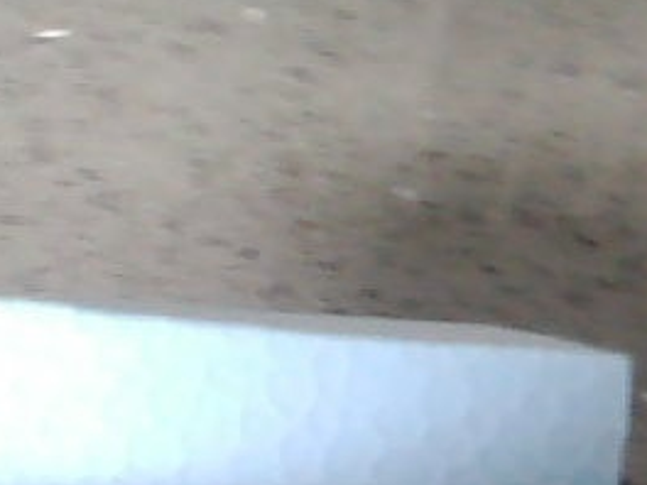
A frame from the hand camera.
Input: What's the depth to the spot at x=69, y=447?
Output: 100 millimeters
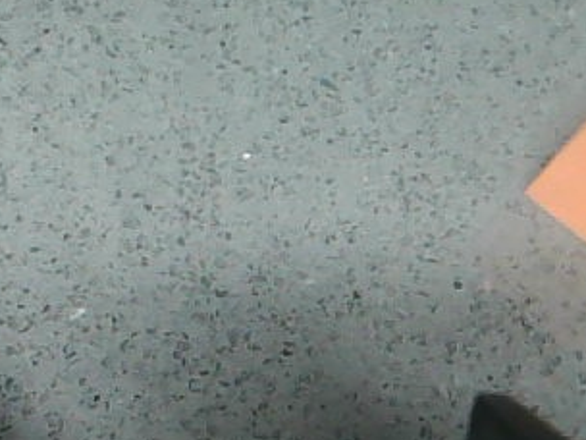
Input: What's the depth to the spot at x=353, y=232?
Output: 290 millimeters
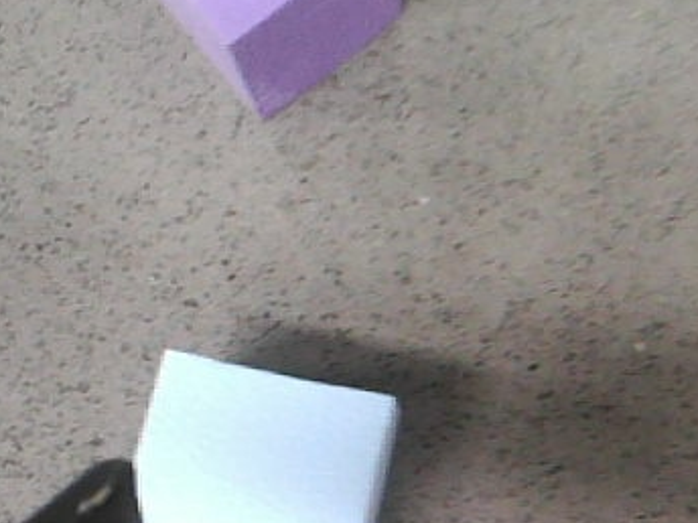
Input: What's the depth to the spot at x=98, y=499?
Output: 104 millimeters
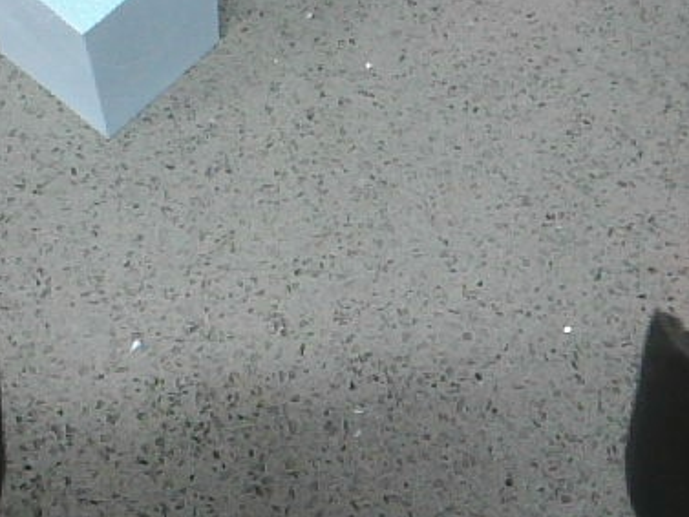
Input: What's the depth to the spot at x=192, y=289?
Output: 299 millimeters
